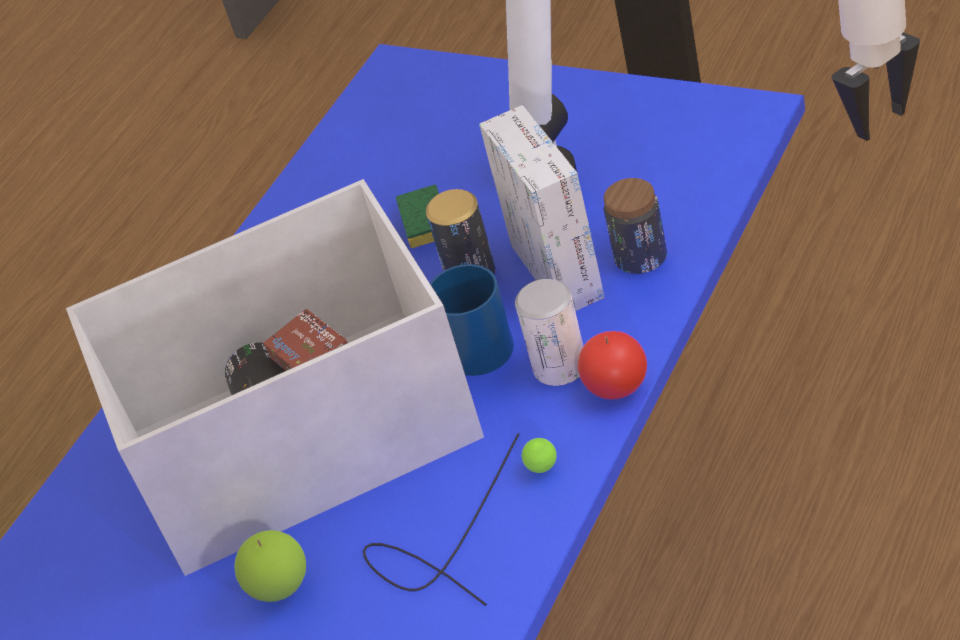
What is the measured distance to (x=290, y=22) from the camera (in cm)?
444.6

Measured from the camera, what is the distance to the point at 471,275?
2133mm

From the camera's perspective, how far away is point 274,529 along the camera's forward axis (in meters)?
2.02

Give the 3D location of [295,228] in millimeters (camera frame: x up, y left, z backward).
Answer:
(109, 220, -2093)

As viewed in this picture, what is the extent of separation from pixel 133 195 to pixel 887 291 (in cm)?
175.2

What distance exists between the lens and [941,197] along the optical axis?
3.51 m

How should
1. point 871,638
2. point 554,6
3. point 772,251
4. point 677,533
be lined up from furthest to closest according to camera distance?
point 554,6, point 772,251, point 677,533, point 871,638

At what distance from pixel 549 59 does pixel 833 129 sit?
166.6 centimetres

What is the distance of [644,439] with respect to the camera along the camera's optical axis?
3217 mm

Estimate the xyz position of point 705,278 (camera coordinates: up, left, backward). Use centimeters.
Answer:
(5.1, -28.0, -217.3)

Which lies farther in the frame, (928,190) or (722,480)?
(928,190)

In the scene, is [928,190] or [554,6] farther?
[554,6]

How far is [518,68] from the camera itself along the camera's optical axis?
7.184 feet

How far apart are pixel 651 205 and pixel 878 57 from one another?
0.35m

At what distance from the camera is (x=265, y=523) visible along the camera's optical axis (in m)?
2.00

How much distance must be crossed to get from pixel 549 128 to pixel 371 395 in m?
0.51

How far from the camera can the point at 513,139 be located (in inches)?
83.15
